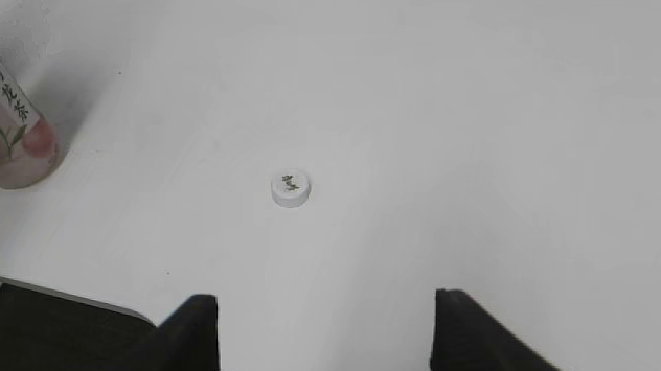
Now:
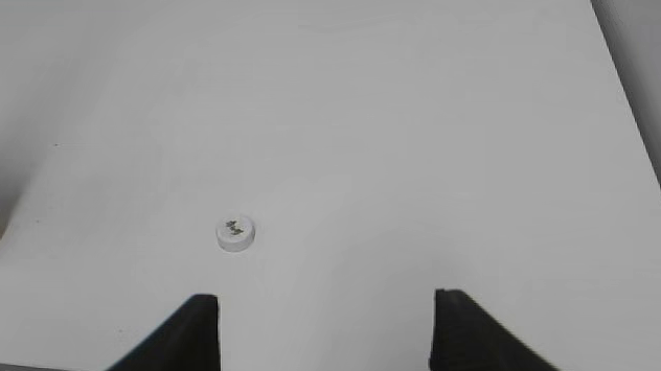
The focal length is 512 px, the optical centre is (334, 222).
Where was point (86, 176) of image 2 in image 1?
[147, 109]
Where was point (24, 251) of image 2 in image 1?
[82, 179]
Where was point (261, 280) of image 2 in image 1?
[311, 241]
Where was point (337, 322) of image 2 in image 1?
[383, 295]
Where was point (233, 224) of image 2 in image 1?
[289, 178]
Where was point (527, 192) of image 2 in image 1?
[609, 183]
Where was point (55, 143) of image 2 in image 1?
[121, 71]
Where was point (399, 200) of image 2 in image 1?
[465, 174]
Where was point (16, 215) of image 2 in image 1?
[77, 142]
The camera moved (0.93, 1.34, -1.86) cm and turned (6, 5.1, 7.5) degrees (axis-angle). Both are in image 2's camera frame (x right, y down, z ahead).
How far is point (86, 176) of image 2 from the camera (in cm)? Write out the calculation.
Same point in image 1: (147, 109)
Lens distortion: small
Corrected for the turn = (147, 109) rotated by (-6, -5.1, -7.5) degrees = (87, 190)
Disparity in y = 190 - 176 = 14 px
Pixels from centre = 190 - 222 = -32 px
Depth = (focal length * move down - pixels from centre * move ahead) / disparity = (512 * 1.34 - (-32) * (-1.86)) / 14 = (686.08 - 59.52) / 14 = 626.56 / 14 = 44.8 cm
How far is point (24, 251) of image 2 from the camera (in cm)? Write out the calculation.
Same point in image 1: (82, 179)
Lens distortion: small
Corrected for the turn = (82, 179) rotated by (-6, -5.1, -7.5) degrees = (23, 270)
Disparity in y = 270 - 251 = 19 px
Pixels from centre = 270 - 222 = 48 px
Depth = (focal length * move down - pixels from centre * move ahead) / disparity = (512 * 1.34 - 48 * (-1.86)) / 19 = (686.08 - (-89.28)) / 19 = 775.36 / 19 = 40.8 cm
